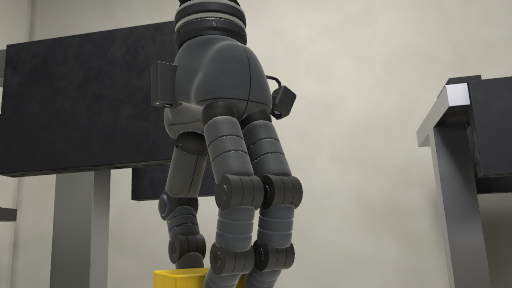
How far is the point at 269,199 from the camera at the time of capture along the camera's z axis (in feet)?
0.938

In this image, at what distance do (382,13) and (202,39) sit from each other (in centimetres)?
258.1

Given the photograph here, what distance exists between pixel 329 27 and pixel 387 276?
1.496 meters

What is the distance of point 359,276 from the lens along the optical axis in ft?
7.859

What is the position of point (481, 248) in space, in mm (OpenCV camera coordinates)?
(863, 400, 1692)

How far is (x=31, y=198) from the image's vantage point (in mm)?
2898

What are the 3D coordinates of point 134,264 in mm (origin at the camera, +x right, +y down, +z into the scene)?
(-732, 726, 2663)

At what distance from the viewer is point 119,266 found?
2.679 meters

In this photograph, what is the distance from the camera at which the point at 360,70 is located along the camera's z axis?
8.646 ft

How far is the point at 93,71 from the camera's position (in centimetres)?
104.2

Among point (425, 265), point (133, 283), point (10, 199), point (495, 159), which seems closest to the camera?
point (495, 159)

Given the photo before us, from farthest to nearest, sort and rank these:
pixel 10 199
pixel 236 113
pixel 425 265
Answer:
1. pixel 10 199
2. pixel 425 265
3. pixel 236 113

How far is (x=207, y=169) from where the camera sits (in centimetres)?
165.2

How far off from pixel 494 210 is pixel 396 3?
131.5cm

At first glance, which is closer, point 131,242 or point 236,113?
point 236,113

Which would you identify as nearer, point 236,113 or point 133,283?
point 236,113

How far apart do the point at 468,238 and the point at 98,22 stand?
104.52 inches

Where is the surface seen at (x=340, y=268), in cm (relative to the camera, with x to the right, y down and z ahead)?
(46.3, 68.3, 242.3)

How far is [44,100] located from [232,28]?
0.857m

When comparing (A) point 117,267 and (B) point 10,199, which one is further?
(B) point 10,199

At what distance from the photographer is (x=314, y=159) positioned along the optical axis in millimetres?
2578

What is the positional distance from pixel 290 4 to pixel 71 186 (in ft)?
6.405

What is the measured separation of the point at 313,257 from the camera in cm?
246.4
